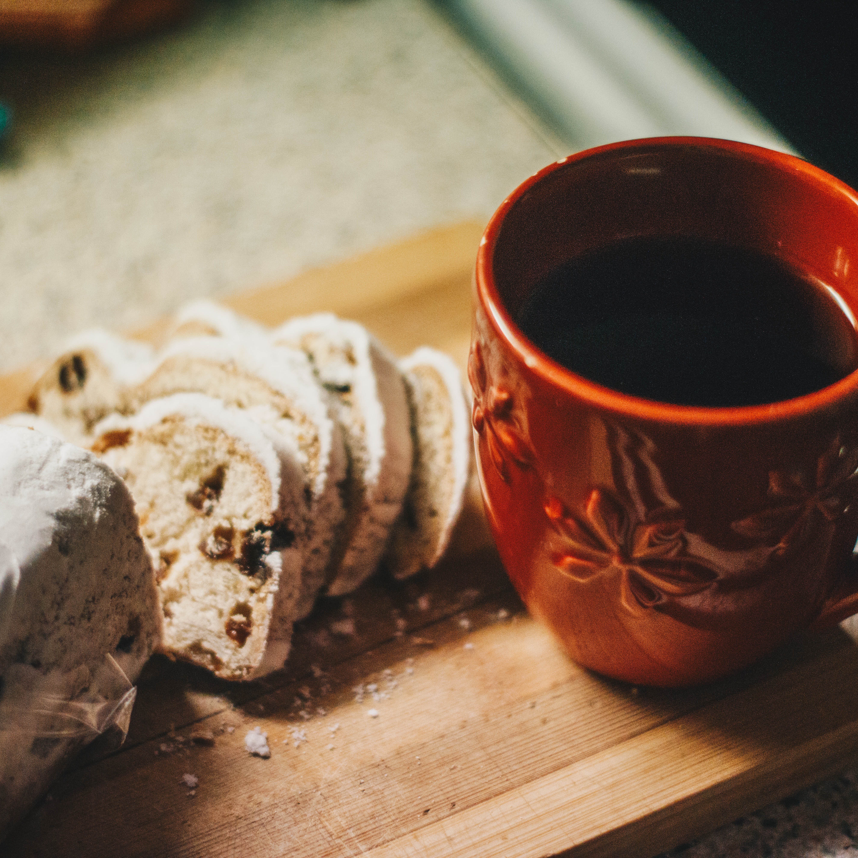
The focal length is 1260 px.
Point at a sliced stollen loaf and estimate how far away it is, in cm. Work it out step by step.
Location: (216, 527)
Endpoints: (175, 396), (260, 674)
Span in pixels = sqrt((260 - 175)^2 + (674 - 396)^2) = 291 px
True span: about 6.9 cm
Depth = focal length * true span / span in pixels = 1260 * 6.9 / 291 = 29.9 cm
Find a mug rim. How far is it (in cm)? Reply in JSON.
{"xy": [698, 411], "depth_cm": 22.9}
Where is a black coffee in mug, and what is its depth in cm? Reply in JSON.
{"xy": [692, 324], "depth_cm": 27.6}
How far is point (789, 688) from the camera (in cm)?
29.6
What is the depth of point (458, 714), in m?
0.295
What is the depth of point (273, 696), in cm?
30.1
